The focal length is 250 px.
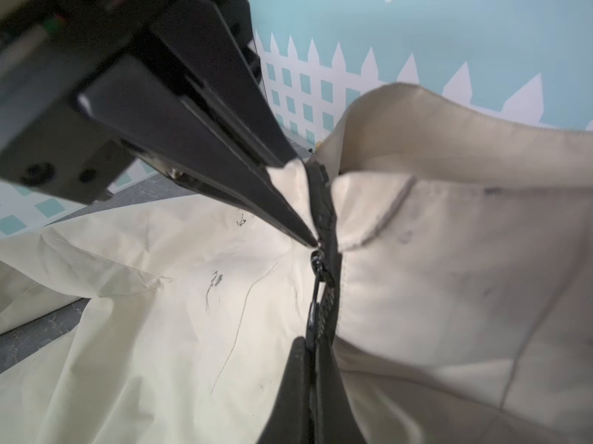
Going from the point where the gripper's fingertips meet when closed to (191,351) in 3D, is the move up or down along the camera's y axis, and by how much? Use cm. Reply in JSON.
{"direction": "down", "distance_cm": 5.1}

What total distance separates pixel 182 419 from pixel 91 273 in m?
0.152

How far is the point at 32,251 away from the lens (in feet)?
0.769

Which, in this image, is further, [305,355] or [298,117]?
[298,117]

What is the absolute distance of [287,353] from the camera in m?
0.163

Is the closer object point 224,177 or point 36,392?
point 224,177

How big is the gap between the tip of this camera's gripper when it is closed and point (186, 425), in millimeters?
147

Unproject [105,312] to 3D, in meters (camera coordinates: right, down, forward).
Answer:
(-0.183, 0.082, 0.257)

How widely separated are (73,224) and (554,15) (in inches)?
17.92

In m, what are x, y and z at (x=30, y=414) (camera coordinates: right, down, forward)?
(-0.220, 0.150, 0.228)

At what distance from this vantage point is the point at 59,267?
9.33 inches

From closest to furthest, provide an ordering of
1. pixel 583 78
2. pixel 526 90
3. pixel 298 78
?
pixel 583 78
pixel 526 90
pixel 298 78

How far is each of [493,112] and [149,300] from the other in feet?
1.303

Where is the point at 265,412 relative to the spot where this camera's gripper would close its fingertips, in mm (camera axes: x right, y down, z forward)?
(-25, 59, 58)

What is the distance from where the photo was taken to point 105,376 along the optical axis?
0.235 metres

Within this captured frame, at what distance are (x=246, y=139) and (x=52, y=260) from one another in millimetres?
254

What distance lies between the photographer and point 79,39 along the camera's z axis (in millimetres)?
68

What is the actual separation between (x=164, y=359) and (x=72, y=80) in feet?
0.717

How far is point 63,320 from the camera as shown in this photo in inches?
11.86

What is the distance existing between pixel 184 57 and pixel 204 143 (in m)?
0.025

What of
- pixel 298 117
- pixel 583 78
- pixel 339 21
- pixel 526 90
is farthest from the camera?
pixel 298 117

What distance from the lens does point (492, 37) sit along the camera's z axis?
0.209m

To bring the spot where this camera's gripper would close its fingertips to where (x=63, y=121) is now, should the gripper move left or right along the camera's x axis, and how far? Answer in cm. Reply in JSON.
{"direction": "left", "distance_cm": 7.2}

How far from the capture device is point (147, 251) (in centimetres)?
28.6

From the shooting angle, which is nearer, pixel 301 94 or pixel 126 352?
pixel 126 352

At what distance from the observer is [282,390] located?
0.070 m

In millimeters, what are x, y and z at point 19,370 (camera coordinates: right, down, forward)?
(-256, 129, 254)
